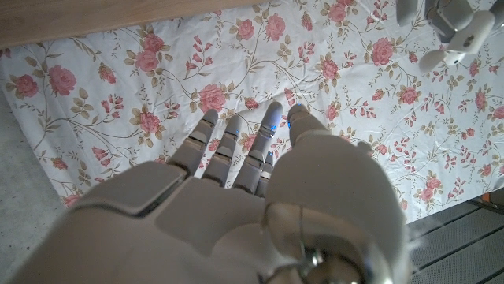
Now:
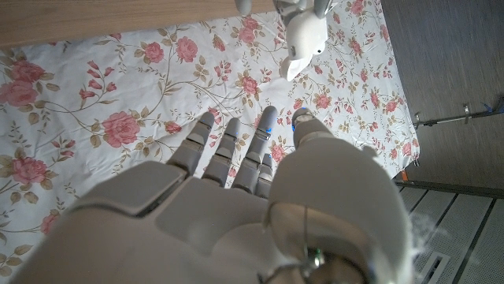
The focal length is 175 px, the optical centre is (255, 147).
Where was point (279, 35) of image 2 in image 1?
[374, 13]
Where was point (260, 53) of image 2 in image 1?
[348, 33]
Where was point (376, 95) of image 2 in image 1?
[484, 95]
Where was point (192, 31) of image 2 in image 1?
[283, 7]
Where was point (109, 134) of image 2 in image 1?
[202, 102]
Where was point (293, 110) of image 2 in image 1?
[371, 101]
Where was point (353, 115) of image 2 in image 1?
[444, 116]
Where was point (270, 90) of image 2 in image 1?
[350, 76]
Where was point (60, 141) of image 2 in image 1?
[169, 103]
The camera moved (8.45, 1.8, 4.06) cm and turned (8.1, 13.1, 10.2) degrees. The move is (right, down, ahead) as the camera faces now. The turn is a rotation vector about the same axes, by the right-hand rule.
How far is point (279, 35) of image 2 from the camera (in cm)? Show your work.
In image 1: (374, 13)
Lens distortion: small, but non-square pixels can throw off triangulation
Estimated depth ≈ 64.9 cm
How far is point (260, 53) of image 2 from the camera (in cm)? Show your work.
In image 1: (348, 33)
Lens distortion: small, but non-square pixels can throw off triangulation
Estimated depth ≈ 61.3 cm
